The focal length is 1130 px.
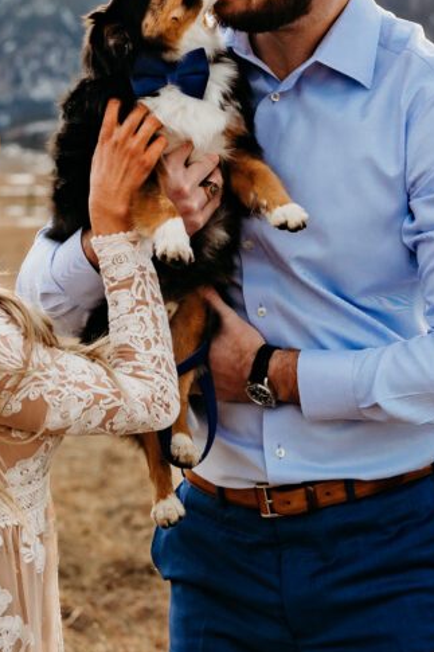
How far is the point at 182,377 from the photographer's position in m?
2.95

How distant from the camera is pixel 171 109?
3045 millimetres

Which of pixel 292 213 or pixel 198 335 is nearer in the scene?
pixel 292 213

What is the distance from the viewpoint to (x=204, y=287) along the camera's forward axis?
287cm

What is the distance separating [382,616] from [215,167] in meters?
1.22

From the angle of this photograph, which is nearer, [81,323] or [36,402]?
[36,402]

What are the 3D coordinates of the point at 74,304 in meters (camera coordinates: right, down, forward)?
(-0.38, -0.06, 2.98)

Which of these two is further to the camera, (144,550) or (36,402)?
(144,550)

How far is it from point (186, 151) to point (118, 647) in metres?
3.62

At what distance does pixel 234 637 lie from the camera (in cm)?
252

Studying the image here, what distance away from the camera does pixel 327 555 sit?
243cm

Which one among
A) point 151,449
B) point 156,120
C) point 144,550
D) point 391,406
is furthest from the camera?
point 144,550

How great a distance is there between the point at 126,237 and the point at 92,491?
641 cm

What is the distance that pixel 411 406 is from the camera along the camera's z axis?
91.0 inches

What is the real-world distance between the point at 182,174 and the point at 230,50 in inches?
13.7

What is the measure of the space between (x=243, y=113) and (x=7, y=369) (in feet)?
3.21

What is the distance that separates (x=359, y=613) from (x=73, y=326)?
3.95 ft

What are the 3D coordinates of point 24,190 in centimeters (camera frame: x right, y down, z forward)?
(-1100, -777, 6426)

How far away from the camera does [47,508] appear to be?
8.90ft

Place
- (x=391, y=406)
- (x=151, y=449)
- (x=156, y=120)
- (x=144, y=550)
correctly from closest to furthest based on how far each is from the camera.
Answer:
(x=391, y=406)
(x=156, y=120)
(x=151, y=449)
(x=144, y=550)

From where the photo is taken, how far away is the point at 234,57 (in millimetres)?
2959

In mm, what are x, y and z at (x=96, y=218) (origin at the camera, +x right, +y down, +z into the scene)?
(-283, -252, 2639)

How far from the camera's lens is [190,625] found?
2591 mm
